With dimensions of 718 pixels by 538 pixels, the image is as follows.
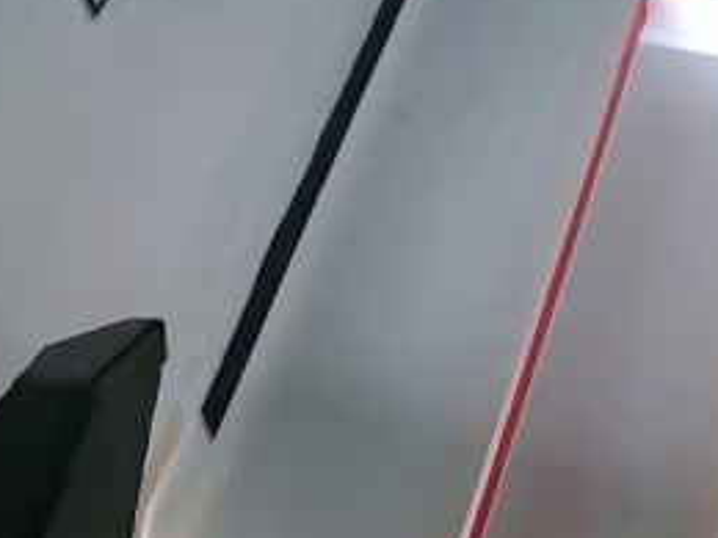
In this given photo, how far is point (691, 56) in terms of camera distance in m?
0.209

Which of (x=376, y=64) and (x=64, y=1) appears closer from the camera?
(x=64, y=1)

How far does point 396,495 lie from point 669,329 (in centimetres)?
5.4

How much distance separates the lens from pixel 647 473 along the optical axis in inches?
6.73

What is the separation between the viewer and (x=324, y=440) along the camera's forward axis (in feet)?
0.600

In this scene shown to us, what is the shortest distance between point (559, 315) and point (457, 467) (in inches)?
1.28

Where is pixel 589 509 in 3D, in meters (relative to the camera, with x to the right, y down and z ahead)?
(0.036, 0.038, 0.169)

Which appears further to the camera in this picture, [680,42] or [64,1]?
[680,42]

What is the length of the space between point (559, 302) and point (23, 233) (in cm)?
8.8

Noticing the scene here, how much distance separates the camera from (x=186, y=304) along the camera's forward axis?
7.26 inches

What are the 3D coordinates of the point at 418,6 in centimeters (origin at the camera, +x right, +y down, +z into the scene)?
(1.2, -5.4, 22.9)

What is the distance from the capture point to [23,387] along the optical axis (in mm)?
100

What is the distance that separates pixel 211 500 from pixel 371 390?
0.107 ft

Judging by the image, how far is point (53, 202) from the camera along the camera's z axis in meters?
0.160

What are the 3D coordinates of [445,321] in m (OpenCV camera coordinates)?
(0.015, 0.009, 0.190)

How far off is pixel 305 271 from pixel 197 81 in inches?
1.54

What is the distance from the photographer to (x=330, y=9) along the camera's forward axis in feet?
0.697

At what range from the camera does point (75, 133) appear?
16.4 centimetres

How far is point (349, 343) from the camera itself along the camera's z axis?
19.2 cm

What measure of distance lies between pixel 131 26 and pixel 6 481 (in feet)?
0.332
